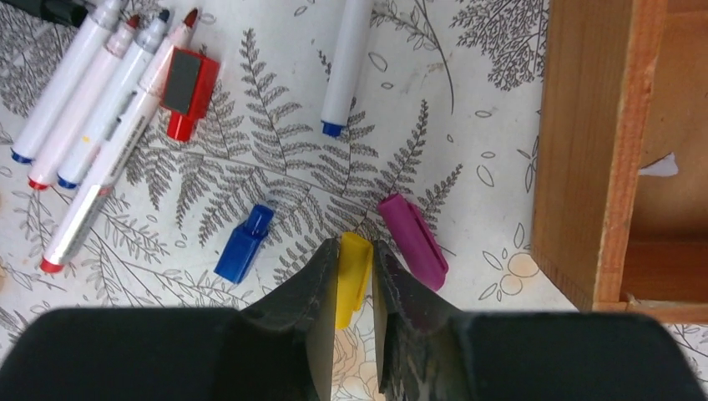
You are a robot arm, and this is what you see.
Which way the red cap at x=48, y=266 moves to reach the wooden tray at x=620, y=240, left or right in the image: right.
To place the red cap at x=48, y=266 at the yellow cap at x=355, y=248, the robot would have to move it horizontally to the right in the image.
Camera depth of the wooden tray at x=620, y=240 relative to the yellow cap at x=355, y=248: closer.
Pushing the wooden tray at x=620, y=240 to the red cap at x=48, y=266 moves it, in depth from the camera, farther
